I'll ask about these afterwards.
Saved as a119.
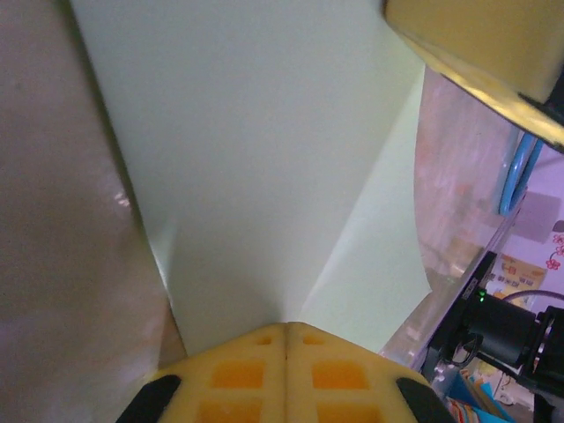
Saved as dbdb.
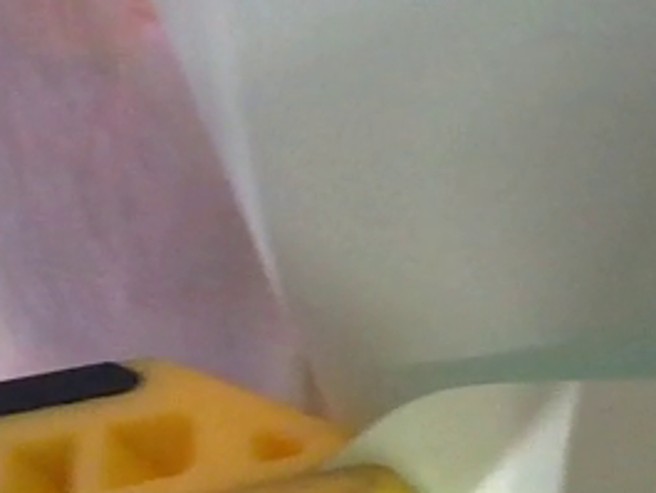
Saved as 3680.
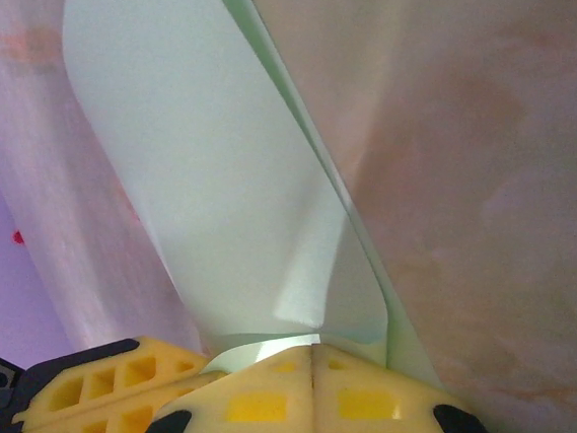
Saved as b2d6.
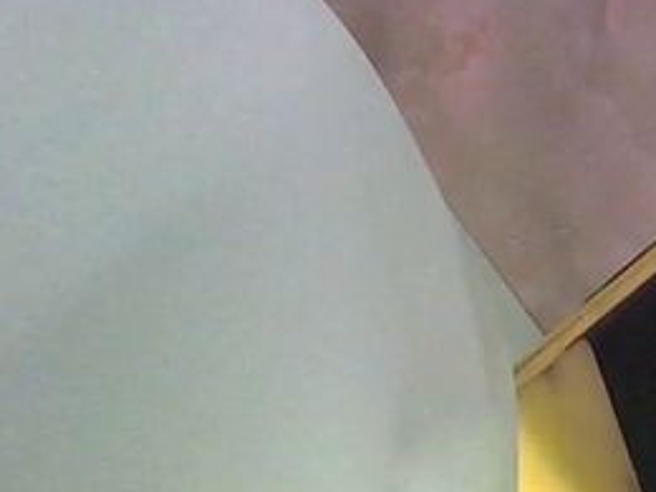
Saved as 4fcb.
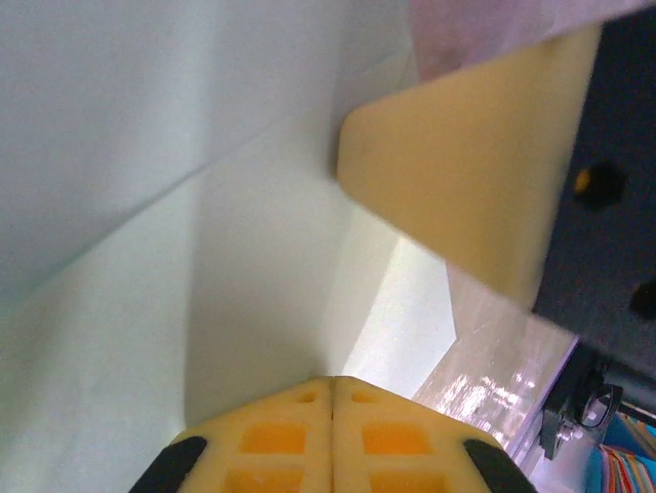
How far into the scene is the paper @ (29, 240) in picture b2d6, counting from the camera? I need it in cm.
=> 13.5 cm.
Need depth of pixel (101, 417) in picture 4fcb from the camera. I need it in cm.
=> Close to 5.8 cm.
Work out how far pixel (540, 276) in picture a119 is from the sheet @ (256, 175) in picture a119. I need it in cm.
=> approx 59.7 cm
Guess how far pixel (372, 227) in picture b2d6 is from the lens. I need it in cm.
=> Approximately 15.6 cm.
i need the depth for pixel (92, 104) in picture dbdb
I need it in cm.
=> That's 16.5 cm.
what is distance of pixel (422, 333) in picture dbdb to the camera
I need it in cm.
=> Its depth is about 10.6 cm.
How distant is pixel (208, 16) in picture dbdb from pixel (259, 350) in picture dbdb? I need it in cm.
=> About 4.9 cm, straight-line.
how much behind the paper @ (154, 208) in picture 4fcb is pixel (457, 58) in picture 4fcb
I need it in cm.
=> 4.1 cm behind.
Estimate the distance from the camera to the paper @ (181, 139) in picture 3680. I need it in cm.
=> Approximately 10.5 cm.
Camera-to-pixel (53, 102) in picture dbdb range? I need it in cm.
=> Maybe 18.1 cm.
